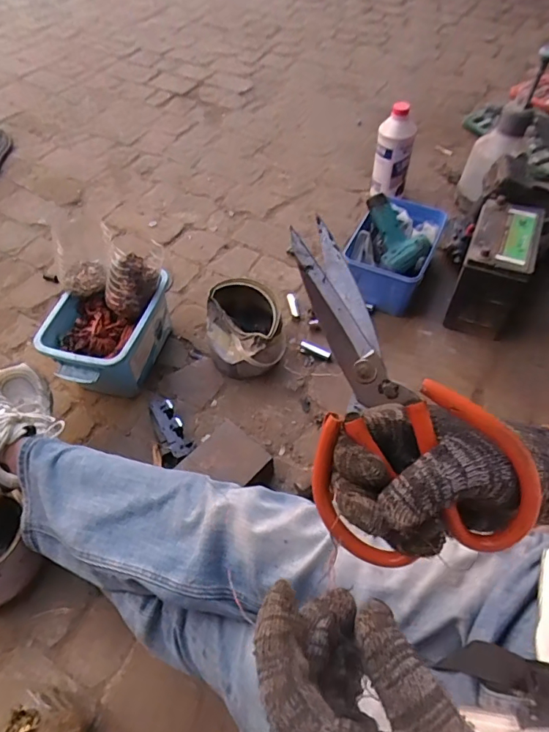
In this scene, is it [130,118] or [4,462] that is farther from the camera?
[130,118]

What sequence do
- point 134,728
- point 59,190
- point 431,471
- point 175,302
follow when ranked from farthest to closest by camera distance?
point 59,190 > point 175,302 > point 134,728 > point 431,471

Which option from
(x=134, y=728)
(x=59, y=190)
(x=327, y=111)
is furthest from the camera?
(x=327, y=111)

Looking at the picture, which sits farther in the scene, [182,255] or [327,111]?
[327,111]

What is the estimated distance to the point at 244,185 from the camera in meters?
1.287

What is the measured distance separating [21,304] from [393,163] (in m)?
0.955

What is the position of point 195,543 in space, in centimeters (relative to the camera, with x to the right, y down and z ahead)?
(-9.2, 20.8, 55.4)

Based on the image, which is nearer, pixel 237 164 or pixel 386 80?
pixel 237 164

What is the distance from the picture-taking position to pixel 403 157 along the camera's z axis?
1170mm

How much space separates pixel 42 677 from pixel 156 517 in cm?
34.8

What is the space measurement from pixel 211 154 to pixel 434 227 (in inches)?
25.33

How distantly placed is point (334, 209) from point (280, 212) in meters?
0.141

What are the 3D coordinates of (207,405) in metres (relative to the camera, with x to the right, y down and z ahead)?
(-0.136, 0.080, 0.962)

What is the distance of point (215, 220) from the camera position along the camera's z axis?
1229 mm

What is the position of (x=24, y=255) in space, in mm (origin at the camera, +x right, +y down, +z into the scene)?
(-622, -276, 1180)

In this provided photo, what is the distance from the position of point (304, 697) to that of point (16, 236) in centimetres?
130.2

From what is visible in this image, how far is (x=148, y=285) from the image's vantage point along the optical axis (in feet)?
2.944

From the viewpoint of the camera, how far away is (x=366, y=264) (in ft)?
3.303

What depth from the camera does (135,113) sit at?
142.4cm

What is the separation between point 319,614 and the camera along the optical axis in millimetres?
235

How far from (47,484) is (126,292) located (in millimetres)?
377

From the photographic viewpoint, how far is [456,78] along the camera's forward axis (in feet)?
5.347

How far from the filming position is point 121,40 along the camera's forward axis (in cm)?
156.1
